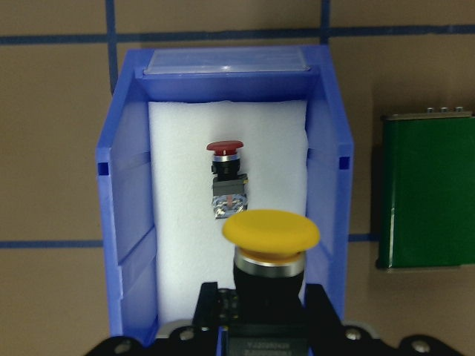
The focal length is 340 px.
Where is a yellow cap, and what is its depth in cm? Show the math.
Location: (268, 231)
Endpoints: (223, 228), (319, 235)
Apparent size = √((319 − 223)² + (235 − 228)²) = 96 px
Actual size ≈ 4.0 cm
Distance = focal length × actual size ÷ apparent size = 340 × 4.0 ÷ 96 = 14.2 cm
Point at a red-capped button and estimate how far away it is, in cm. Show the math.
Location: (221, 147)
Endpoints: (207, 149), (241, 146)
Apparent size = √((241 − 207)² + (149 − 146)²) = 34 px
Actual size ≈ 3.4 cm
Distance = focal length × actual size ÷ apparent size = 340 × 3.4 ÷ 34 = 34.0 cm
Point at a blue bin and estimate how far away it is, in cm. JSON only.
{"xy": [276, 73], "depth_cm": 32.8}
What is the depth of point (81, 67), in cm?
39.1
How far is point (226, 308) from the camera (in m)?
0.133
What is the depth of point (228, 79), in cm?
33.4
